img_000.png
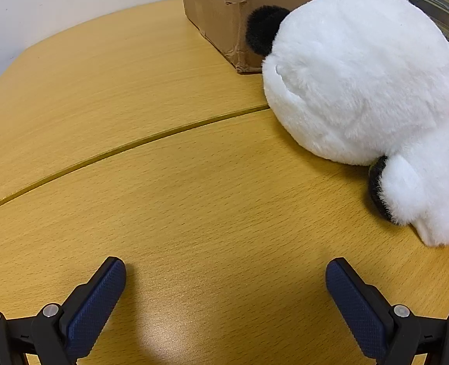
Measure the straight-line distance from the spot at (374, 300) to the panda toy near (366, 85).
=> 96 millimeters.
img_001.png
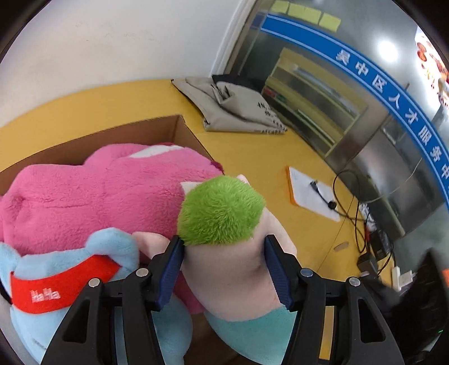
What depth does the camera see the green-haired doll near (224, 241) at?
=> 93 millimeters.
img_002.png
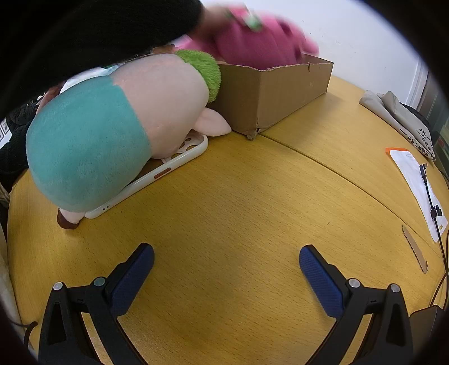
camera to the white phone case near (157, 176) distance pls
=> 160 millimeters.
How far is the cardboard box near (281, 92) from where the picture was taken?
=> 177 millimeters.
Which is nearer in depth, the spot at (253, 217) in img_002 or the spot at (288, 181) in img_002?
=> The spot at (253, 217) in img_002.
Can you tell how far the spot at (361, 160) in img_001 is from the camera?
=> 487 millimeters.
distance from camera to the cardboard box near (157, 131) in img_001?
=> 231 millimeters.
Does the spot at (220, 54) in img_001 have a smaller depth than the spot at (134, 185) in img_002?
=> Nope.
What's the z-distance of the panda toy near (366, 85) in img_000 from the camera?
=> 95 millimeters.
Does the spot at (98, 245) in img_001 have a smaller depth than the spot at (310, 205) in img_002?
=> Yep.
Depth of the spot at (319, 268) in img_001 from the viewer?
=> 276 millimeters.
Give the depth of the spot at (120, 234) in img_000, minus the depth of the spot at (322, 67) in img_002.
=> -90 millimeters.
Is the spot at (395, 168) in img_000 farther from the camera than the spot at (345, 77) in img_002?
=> Nope.
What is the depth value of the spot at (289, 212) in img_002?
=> 139 millimeters.
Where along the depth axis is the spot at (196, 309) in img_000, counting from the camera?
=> 108 millimeters.
